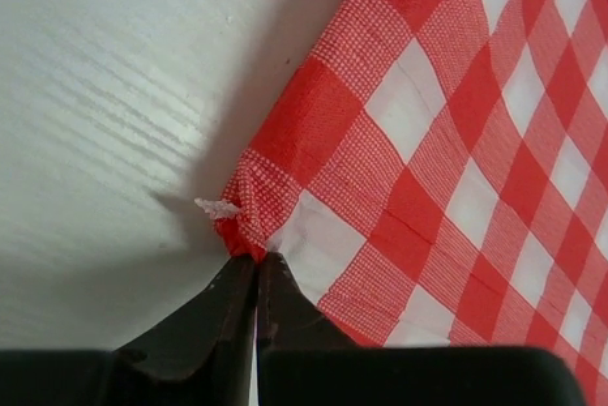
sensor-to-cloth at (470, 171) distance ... 20.1 cm
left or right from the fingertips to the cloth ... right
